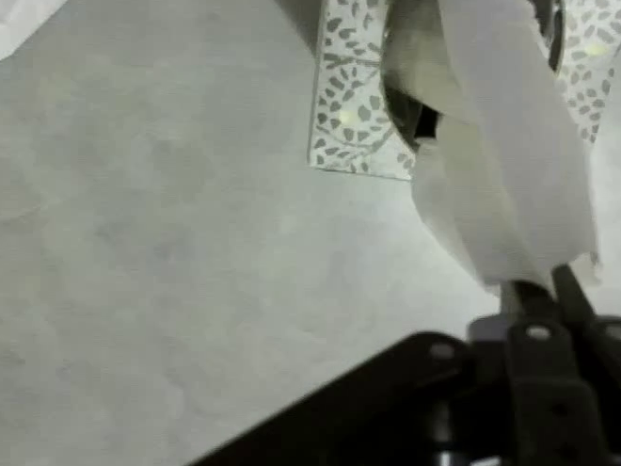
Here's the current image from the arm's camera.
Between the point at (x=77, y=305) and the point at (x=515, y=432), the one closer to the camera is the point at (x=515, y=432).
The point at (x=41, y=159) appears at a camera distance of 447 mm.
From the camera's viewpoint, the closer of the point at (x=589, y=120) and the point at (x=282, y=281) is the point at (x=589, y=120).
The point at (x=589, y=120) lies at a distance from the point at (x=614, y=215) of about 179 mm.
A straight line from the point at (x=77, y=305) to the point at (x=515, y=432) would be 441 mm long.
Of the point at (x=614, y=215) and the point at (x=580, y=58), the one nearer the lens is the point at (x=580, y=58).
